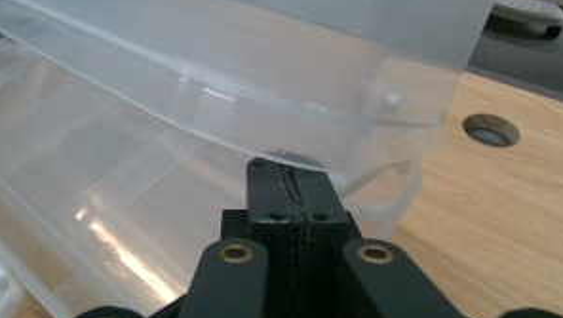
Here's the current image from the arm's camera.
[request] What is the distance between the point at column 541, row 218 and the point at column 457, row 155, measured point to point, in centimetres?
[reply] About 8.2 centimeters.
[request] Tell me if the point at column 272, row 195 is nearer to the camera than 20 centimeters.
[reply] Yes.
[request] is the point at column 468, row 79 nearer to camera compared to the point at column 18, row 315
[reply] No.
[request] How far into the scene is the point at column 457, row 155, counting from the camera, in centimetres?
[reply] About 38.6 centimeters.
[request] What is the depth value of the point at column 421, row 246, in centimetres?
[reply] About 31.5 centimeters.
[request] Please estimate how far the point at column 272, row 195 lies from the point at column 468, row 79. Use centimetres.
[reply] About 44.0 centimeters.
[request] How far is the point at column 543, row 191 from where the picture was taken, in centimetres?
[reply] About 35.6 centimeters.
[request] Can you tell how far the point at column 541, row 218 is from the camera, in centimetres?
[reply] About 33.7 centimeters.
